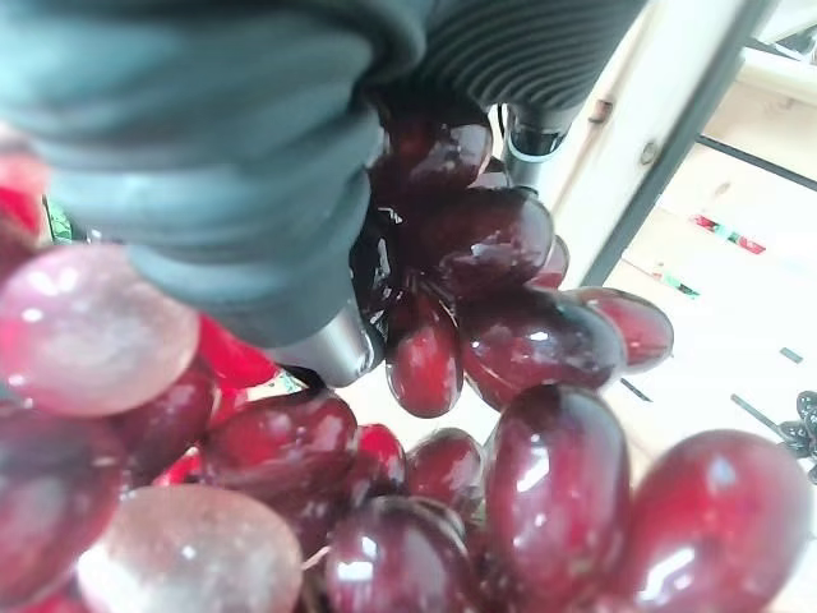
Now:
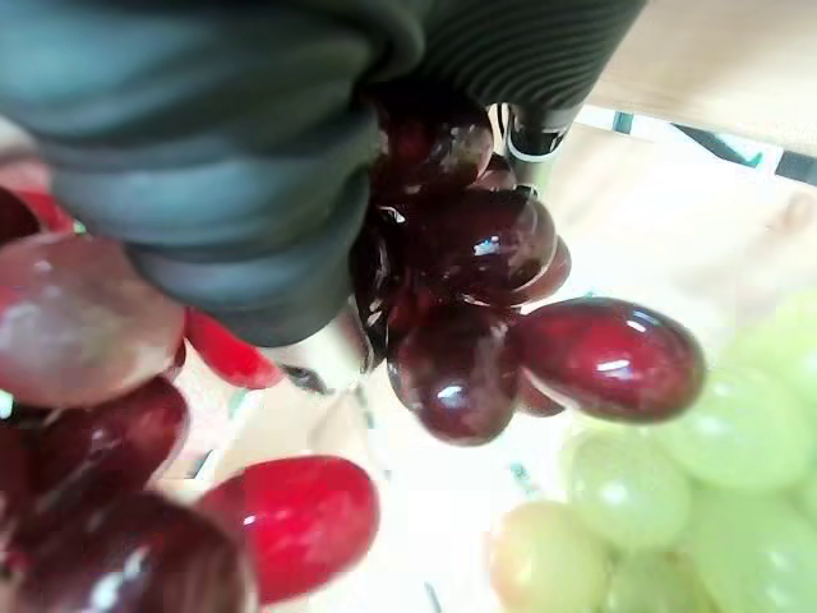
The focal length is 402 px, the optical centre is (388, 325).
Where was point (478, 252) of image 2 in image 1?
moved
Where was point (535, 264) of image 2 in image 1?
on the gripper
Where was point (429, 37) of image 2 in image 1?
on the gripper
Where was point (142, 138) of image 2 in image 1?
on the gripper
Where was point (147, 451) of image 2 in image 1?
on the gripper
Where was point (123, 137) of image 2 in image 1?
on the gripper
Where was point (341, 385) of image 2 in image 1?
on the gripper
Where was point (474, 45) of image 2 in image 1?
on the gripper
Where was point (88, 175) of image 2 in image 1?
on the gripper
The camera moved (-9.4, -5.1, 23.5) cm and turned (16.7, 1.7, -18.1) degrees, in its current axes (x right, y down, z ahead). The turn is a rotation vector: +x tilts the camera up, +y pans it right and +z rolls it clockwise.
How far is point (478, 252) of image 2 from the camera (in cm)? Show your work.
Match in image 1: it moved, so can't triangulate
Estimated depth ≈ 8.0 cm
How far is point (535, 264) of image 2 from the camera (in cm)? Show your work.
Match in image 1: it moves with the camera, so can't triangulate
Estimated depth ≈ 8.2 cm
